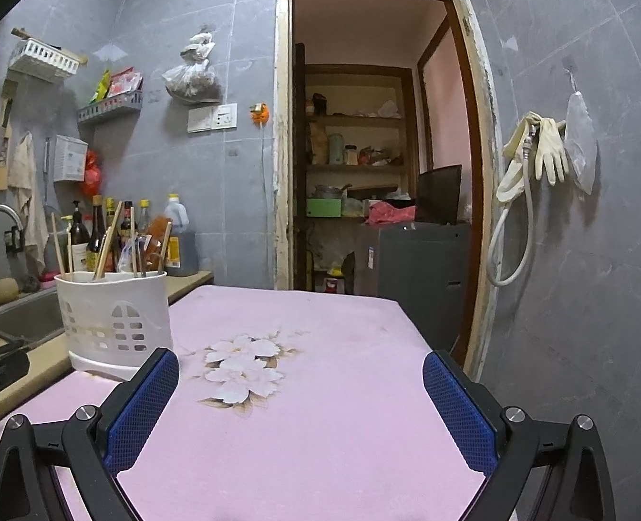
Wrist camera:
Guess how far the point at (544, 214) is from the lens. 71.5 centimetres
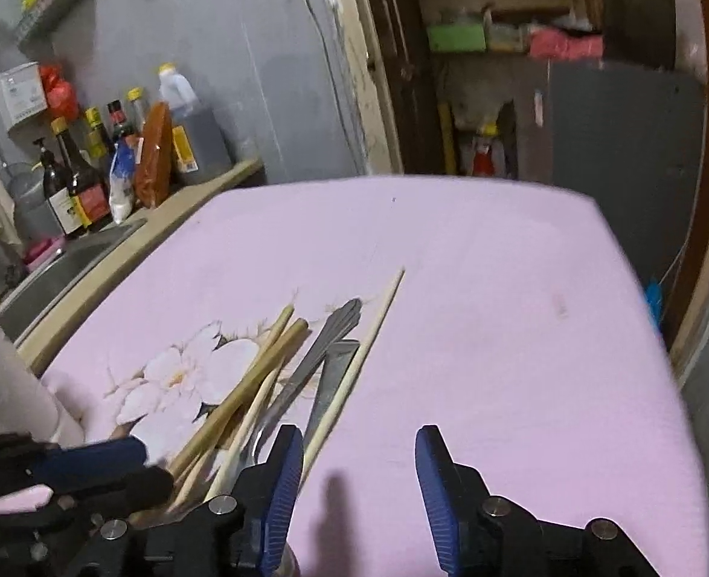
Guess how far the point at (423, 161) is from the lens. 99.8 centimetres
